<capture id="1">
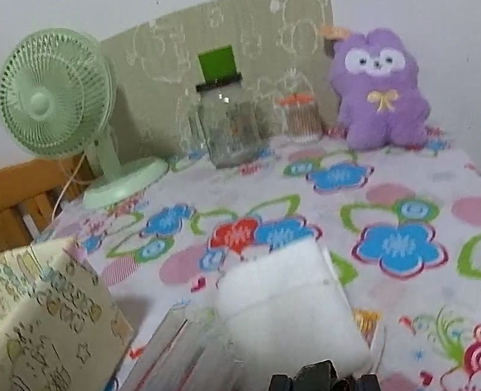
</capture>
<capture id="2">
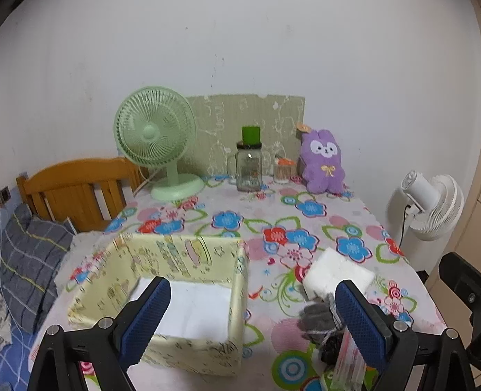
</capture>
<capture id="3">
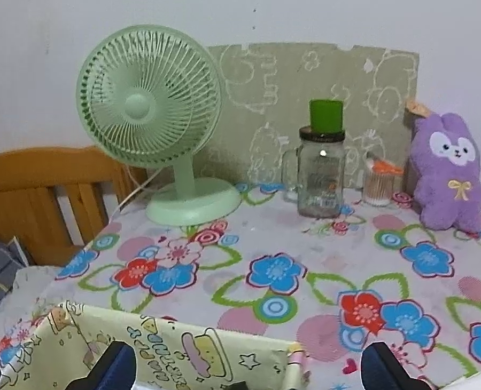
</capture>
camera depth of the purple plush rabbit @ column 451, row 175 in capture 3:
18.0 inches
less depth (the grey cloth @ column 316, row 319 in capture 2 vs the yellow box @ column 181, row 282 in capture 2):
The grey cloth
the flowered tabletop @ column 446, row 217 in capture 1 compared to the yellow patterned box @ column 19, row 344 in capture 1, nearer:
The yellow patterned box
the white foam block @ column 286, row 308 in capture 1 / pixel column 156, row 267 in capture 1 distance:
8.5 inches
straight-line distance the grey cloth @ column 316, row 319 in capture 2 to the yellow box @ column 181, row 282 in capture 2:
8.2 inches
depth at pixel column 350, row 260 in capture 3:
16.3 inches
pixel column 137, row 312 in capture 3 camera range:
13.9 inches
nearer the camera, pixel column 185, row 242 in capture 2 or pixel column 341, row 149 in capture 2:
Pixel column 185, row 242 in capture 2
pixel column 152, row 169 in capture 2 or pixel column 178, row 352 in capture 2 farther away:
Pixel column 152, row 169 in capture 2
